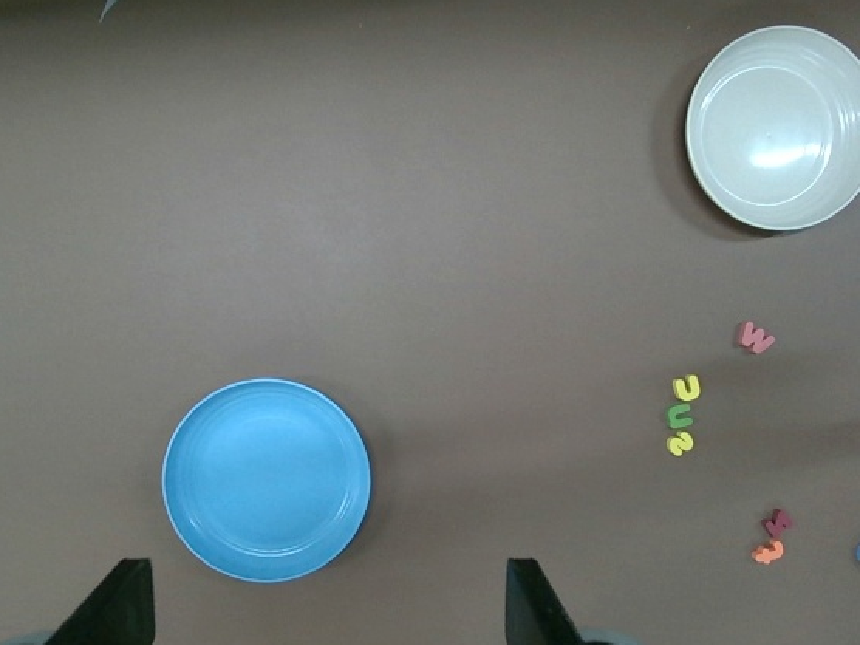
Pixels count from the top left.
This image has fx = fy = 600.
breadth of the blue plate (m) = 0.197
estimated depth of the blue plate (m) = 0.592
